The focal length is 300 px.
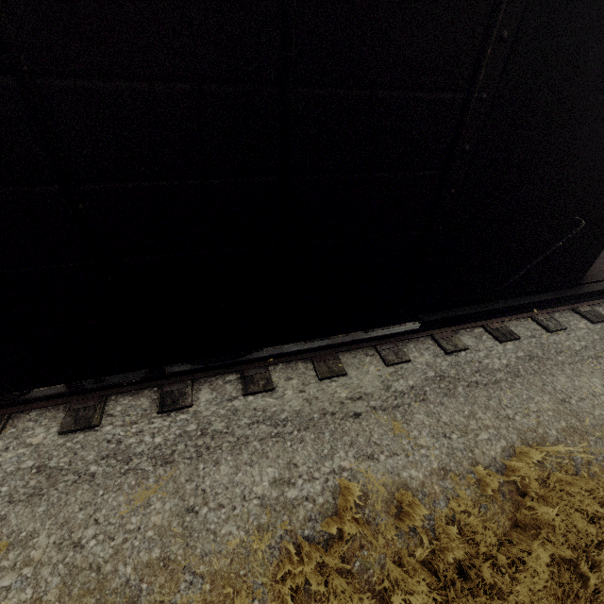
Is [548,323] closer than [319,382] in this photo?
No

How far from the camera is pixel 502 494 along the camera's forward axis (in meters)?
3.45

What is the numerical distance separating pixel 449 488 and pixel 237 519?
7.67 feet

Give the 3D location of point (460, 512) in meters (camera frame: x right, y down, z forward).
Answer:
(1.73, 2.30, 3.30)

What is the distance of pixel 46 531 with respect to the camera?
2.85 metres

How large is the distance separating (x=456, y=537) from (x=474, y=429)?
1.23 meters

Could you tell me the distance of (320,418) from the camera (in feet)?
12.6

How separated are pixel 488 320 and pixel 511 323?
478 mm

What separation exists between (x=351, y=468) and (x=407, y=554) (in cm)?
93

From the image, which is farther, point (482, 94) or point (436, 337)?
point (436, 337)

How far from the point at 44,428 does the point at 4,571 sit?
1.29 meters

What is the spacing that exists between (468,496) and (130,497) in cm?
358

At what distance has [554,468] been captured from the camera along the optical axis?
368 centimetres

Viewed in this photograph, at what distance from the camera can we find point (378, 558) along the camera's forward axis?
3.02 m

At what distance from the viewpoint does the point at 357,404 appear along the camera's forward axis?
4.00m

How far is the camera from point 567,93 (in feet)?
7.60

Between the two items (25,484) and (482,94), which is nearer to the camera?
(482,94)

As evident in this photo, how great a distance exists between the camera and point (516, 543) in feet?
10.5

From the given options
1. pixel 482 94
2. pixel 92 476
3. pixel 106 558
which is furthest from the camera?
pixel 92 476

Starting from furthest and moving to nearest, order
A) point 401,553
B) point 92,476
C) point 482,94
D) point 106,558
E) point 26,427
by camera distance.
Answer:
1. point 26,427
2. point 92,476
3. point 401,553
4. point 106,558
5. point 482,94

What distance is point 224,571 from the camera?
2777mm

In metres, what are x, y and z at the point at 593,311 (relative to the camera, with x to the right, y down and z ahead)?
(5.42, 0.18, 5.62)

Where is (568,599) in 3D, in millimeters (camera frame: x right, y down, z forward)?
(2459, 2746, 2785)
